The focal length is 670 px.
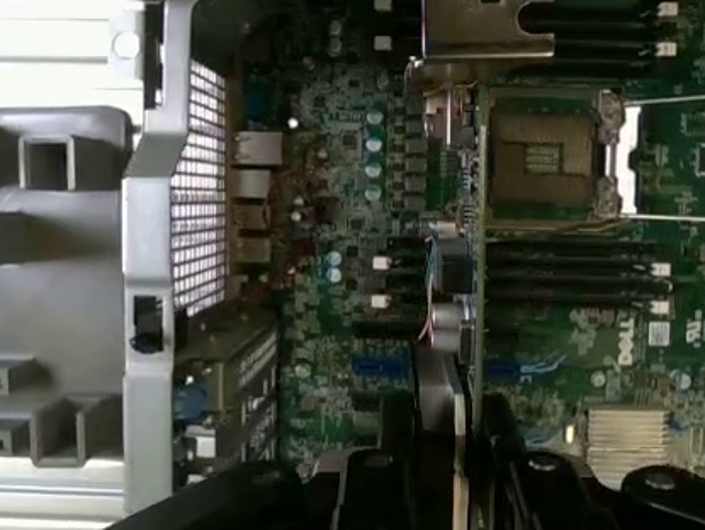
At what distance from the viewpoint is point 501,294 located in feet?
1.189

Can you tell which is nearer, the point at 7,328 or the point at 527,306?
the point at 527,306

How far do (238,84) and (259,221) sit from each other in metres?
0.073

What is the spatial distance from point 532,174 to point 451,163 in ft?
0.145

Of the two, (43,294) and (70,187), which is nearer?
(70,187)

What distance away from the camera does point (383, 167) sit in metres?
0.362

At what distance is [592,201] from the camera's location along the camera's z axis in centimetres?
35.1

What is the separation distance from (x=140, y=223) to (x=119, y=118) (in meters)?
0.195

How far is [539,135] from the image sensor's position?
35.2 cm

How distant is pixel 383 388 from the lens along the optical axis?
376 mm

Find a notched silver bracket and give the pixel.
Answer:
(486, 17)

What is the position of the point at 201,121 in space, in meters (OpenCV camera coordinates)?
(-0.066, -0.063, 0.297)

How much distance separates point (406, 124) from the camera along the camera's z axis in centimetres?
35.6

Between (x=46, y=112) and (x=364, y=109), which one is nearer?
(x=364, y=109)

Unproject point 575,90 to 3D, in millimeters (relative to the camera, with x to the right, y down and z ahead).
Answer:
(120, -93, 349)

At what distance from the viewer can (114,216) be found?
1.310 ft

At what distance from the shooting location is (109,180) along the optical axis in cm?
39.2

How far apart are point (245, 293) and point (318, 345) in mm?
52
